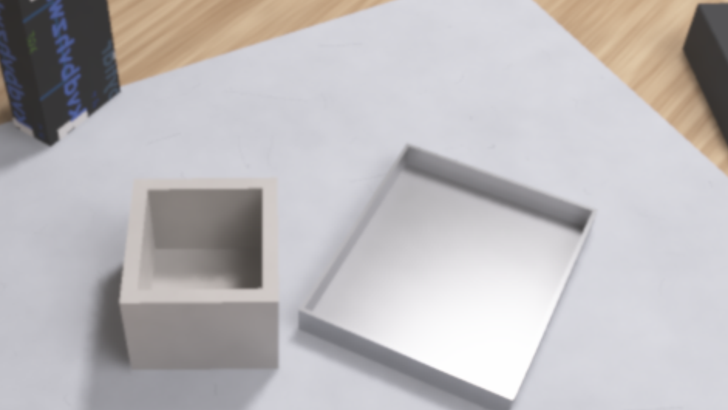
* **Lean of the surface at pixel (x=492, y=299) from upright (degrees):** 90°
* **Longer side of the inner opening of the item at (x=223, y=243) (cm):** 6.3 cm
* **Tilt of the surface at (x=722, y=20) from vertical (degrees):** 90°
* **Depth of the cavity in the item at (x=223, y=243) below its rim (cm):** 4.5 cm
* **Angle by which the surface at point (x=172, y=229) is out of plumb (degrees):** 0°
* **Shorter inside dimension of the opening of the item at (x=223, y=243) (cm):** 5.7 cm
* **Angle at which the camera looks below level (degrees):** 47°
